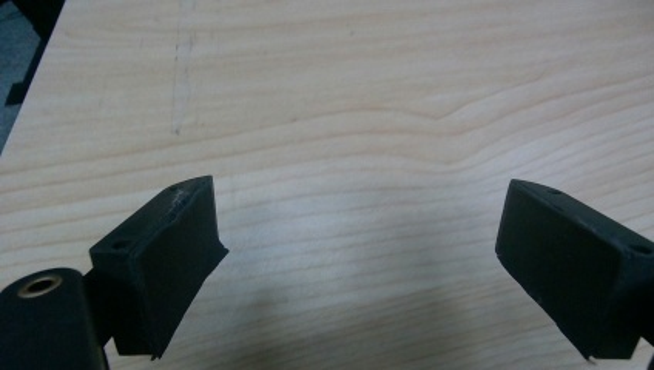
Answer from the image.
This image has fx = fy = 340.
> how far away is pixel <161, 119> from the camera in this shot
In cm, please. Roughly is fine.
16
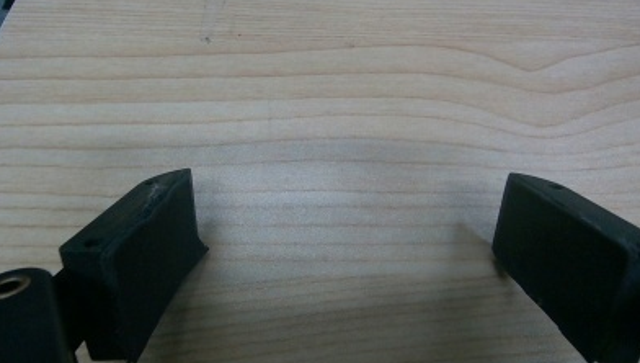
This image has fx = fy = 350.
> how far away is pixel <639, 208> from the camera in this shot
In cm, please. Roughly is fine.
11
